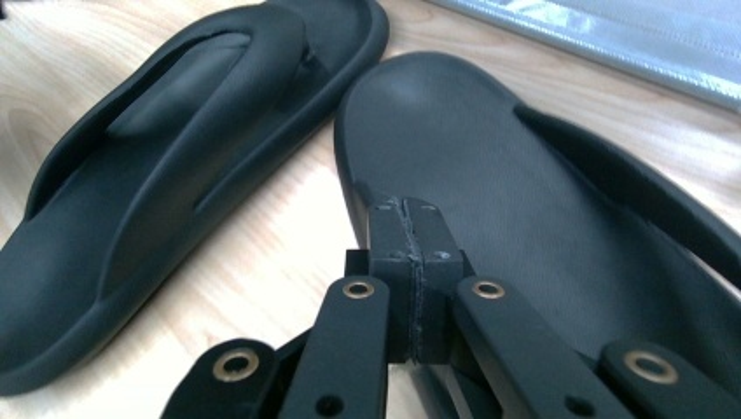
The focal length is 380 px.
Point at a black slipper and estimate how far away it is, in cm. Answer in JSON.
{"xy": [184, 138], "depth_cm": 16.0}
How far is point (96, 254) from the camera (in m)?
0.186
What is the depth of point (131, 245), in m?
0.168
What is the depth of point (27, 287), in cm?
18.7
